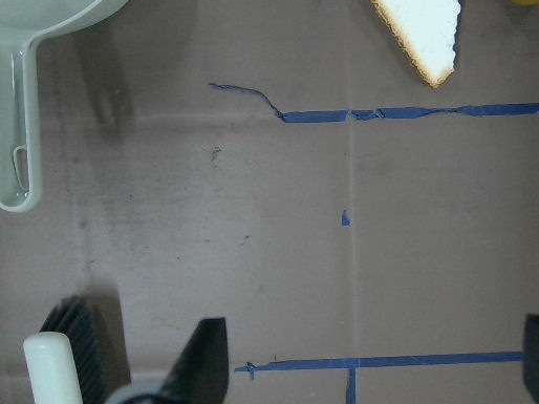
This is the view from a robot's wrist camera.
Is the handle located at 19,112 right of the gripper or left of it?
left
remaining gripper advance to the handle located at 19,112, in centimetres?
approx. 20.9 cm
What vertical correction in the tool frame aligns the tool tip with the handle located at 19,112, in centimetres?
up: 6.4 cm
